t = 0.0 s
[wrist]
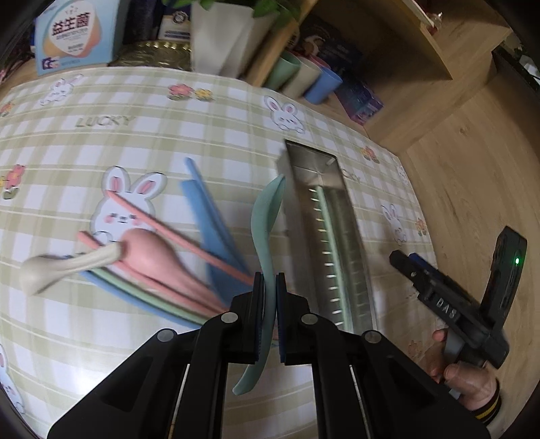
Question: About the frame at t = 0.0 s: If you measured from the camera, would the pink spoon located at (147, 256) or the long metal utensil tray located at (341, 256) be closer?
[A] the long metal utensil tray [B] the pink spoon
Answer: [B]

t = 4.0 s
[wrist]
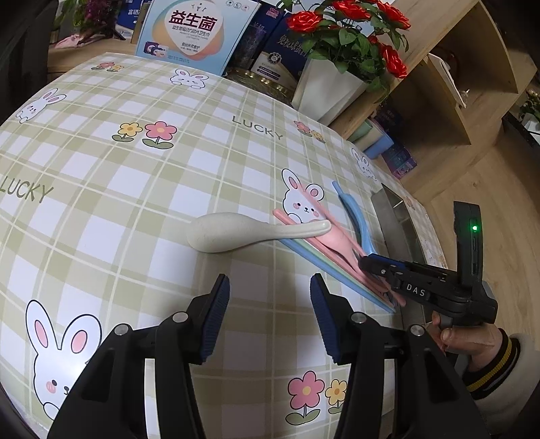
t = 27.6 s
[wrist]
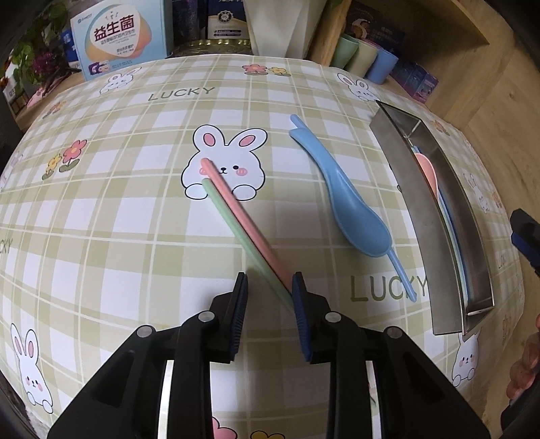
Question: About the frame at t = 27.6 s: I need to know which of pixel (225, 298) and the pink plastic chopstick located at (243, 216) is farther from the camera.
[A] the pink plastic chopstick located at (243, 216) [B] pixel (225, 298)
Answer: [A]

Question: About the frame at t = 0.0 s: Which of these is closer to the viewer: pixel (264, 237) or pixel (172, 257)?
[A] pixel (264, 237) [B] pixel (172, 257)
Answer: [A]

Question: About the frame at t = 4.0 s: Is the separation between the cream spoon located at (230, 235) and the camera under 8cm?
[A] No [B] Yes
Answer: [A]

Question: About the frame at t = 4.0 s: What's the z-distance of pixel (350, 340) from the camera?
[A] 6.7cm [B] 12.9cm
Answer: [A]

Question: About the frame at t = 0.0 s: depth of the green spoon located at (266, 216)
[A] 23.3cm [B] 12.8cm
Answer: [B]

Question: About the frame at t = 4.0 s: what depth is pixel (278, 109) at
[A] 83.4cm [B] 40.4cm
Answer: [B]

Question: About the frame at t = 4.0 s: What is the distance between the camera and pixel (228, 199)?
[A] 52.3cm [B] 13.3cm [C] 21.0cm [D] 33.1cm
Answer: [C]

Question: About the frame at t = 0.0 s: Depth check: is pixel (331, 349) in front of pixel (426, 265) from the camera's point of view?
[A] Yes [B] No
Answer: [A]

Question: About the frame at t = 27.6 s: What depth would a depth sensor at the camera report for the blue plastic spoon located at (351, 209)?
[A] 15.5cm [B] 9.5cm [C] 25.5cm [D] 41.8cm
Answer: [A]

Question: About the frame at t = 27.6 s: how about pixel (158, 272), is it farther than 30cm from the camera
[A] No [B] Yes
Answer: [A]

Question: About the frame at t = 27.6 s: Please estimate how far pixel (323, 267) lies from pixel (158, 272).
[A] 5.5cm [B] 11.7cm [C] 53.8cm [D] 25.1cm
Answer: [B]

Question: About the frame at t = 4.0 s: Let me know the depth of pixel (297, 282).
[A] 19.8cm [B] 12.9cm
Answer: [A]

